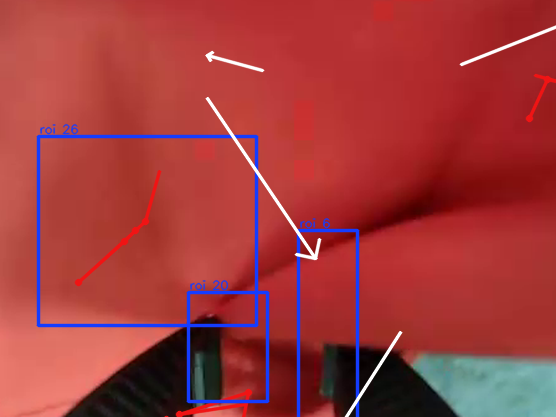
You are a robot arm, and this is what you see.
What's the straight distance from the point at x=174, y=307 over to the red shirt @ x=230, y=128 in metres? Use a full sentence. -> In the real scene, the point at x=174, y=307 and the red shirt @ x=230, y=128 are separated by 0.048 metres, point to point.
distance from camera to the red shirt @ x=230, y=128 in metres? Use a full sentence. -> In camera coordinates, the red shirt @ x=230, y=128 has a depth of 0.116 metres.
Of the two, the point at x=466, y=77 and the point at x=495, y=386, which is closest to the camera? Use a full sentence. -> Depth-wise, of the point at x=466, y=77 and the point at x=495, y=386, the nearer is the point at x=466, y=77.
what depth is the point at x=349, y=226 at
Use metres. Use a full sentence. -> Relative to the camera, the point at x=349, y=226 sits at a depth of 0.132 metres.
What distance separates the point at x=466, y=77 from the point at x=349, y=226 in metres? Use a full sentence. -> From the point at x=466, y=77 to the point at x=349, y=226 it is 0.040 metres.
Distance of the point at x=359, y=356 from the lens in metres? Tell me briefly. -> The point at x=359, y=356 sits 0.118 metres from the camera.
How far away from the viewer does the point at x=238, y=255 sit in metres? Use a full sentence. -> Measured from the camera, the point at x=238, y=255 is 0.131 metres away.
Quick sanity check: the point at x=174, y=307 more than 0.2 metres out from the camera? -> No
